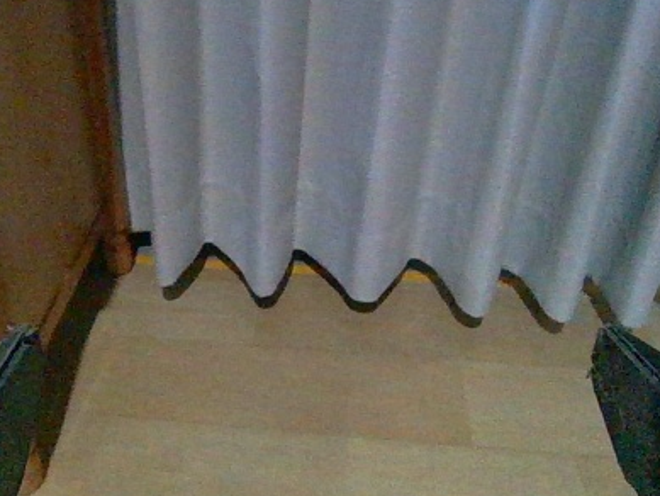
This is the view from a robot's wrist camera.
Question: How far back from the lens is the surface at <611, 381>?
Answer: 10.2cm

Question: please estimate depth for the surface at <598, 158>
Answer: 77.8cm

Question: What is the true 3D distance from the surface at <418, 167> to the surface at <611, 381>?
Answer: 74.1cm

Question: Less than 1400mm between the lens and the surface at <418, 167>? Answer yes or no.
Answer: yes

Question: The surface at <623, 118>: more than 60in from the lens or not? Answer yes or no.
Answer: no

